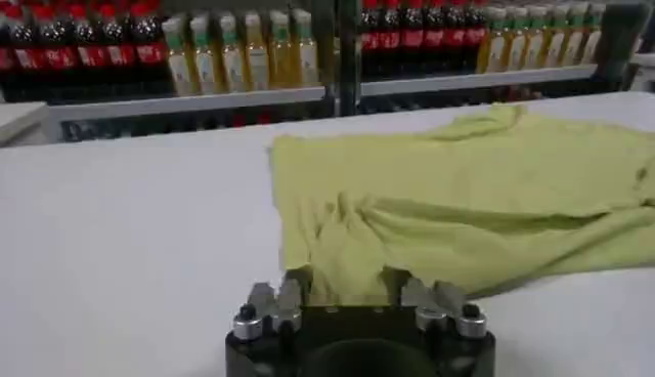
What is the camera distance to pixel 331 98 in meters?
0.979

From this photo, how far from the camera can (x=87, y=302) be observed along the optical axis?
0.732ft

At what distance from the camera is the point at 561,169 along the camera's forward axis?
0.379 metres

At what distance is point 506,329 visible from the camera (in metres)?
0.204

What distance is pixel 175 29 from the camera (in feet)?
2.923

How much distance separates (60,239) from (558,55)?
1.429 meters

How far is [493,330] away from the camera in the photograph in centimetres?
20.3

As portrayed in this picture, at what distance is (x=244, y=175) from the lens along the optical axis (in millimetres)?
380

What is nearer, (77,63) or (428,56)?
(77,63)

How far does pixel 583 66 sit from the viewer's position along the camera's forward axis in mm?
1172

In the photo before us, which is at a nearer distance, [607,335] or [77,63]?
[607,335]

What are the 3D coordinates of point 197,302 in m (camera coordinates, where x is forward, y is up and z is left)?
(0.223, -0.073, 0.087)

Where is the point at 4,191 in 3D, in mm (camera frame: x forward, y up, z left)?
(357, 2, 344)

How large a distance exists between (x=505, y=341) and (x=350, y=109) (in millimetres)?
843

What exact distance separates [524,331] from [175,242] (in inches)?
10.21

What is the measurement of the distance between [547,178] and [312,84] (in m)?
0.775

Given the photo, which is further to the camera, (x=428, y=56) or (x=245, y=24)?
(x=428, y=56)

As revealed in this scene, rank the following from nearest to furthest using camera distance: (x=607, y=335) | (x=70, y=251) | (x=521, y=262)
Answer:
(x=607, y=335)
(x=521, y=262)
(x=70, y=251)

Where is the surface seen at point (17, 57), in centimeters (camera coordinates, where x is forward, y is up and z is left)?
(83.7, 33.5, 77.2)

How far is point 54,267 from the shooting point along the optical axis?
25.3 cm

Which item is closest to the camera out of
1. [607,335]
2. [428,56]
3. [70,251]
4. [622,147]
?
[607,335]

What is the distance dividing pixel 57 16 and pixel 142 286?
37.47 inches
